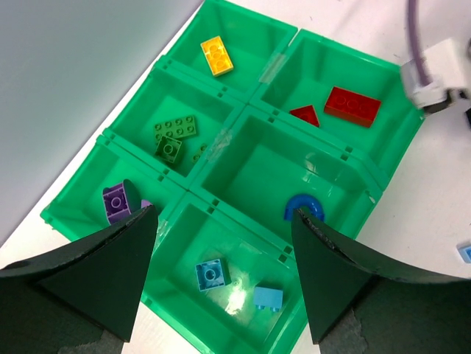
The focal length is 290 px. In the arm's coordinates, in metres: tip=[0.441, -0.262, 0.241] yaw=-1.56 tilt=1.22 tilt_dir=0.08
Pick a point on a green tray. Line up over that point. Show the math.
Green tray: at (219, 320)
Spot straight below the gripper: (257, 244)
Offset right in the picture: about -0.057 m
Offset up in the picture: about -0.081 m
Picture right, in the arm's axes = (cos(yaw), sin(yaw)) = (cos(-1.56), sin(-1.56)) = (0.011, -1.000)
Picture up, in the arm's axes = (-sin(yaw), cos(yaw)) = (1.000, 0.011)
Move = offset right * picture right + offset up * picture up = -0.057 * (0.011, -1.000) + (-0.081) * (1.000, 0.011) = (-0.082, 0.056) m
Target = tip + move = (0.441, -0.262) + (-0.082, 0.056) = (0.359, -0.206) m
Distance to move = sqrt((-0.082)^2 + 0.056^2) = 0.099 m
Lined up before moving (within 0.02 m)? 0.099 >= 0.02, so no
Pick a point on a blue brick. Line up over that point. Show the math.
Blue brick: at (266, 296)
Spot straight below the gripper: (257, 244)
Offset right in the picture: about 0.002 m
Offset up in the picture: about -0.052 m
Picture right, in the arm's axes = (cos(yaw), sin(yaw)) = (cos(-1.56), sin(-1.56)) = (0.011, -1.000)
Picture up, in the arm's axes = (-sin(yaw), cos(yaw)) = (1.000, 0.011)
Move = offset right * picture right + offset up * picture up = 0.002 * (0.011, -1.000) + (-0.052) * (1.000, 0.011) = (-0.052, -0.003) m
Target = tip + move = (0.441, -0.262) + (-0.052, -0.003) = (0.389, -0.265) m
Distance to move = sqrt((-0.052)^2 + (-0.003)^2) = 0.052 m
Lined up before moving (within 0.02 m)? 0.052 >= 0.02, so no
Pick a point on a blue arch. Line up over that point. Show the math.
Blue arch: at (299, 200)
Spot straight below the gripper: (257, 244)
Offset right in the picture: about 0.046 m
Offset up in the picture: about 0.059 m
Picture right, in the arm's axes = (cos(yaw), sin(yaw)) = (cos(-1.56), sin(-1.56)) = (0.011, -1.000)
Picture up, in the arm's axes = (-sin(yaw), cos(yaw)) = (1.000, 0.011)
Move = offset right * picture right + offset up * picture up = 0.046 * (0.011, -1.000) + 0.059 * (1.000, 0.011) = (0.060, -0.045) m
Target = tip + move = (0.441, -0.262) + (0.060, -0.045) = (0.501, -0.307) m
Distance to move = sqrt(0.060^2 + (-0.045)^2) = 0.075 m
Lined up before moving (within 0.02 m)? 0.075 >= 0.02, so no
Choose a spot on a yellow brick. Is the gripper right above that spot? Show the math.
Yellow brick: at (218, 59)
Spot straight below the gripper: (257, 244)
Offset right in the picture: about -0.060 m
Offset up in the picture: about 0.275 m
Picture right, in the arm's axes = (cos(yaw), sin(yaw)) = (cos(-1.56), sin(-1.56)) = (0.011, -1.000)
Picture up, in the arm's axes = (-sin(yaw), cos(yaw)) = (1.000, 0.011)
Move = offset right * picture right + offset up * picture up = -0.060 * (0.011, -1.000) + 0.275 * (1.000, 0.011) = (0.274, 0.063) m
Target = tip + move = (0.441, -0.262) + (0.274, 0.063) = (0.715, -0.199) m
Distance to move = sqrt(0.274^2 + 0.063^2) = 0.281 m
Lined up (within 0.02 m)? 0.281 >= 0.02, so no
